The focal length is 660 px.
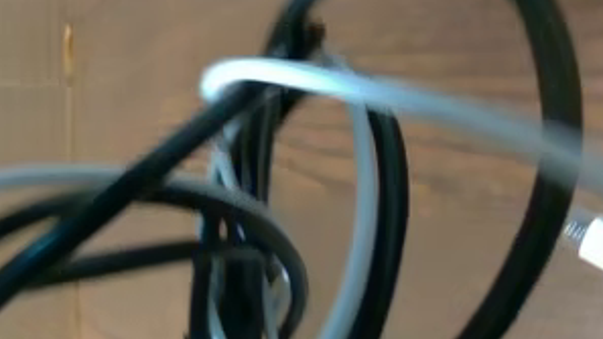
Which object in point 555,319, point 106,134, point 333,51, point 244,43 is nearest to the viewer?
point 555,319

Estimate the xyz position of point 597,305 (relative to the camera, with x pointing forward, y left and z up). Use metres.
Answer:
(0.264, -0.115, -0.053)

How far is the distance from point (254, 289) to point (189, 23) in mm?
462

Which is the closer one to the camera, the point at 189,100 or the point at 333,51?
the point at 333,51

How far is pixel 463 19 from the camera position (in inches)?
12.49

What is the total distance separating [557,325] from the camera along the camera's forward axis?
0.279 m

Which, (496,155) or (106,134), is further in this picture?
(106,134)

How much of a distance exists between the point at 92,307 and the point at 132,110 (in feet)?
0.986

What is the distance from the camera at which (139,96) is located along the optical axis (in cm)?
67.5

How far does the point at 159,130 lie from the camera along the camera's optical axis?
2.083ft

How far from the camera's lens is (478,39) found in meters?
0.311

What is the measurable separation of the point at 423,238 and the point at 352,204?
0.059 metres

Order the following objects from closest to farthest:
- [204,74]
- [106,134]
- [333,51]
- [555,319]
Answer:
[555,319], [333,51], [204,74], [106,134]

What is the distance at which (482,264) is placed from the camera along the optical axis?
31.2cm

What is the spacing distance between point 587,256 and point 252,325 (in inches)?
6.86

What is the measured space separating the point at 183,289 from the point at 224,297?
46.9cm

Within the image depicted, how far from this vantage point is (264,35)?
1.531ft

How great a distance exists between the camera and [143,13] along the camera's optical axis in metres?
0.664

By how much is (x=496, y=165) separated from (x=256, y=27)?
0.759 feet

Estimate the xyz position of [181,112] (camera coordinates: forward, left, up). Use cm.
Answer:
(58.8, 10.9, 5.1)

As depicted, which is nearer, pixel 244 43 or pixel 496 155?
pixel 496 155

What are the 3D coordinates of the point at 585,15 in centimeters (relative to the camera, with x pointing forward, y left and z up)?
(26.7, -11.0, 6.0)

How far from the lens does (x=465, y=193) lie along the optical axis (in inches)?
12.56
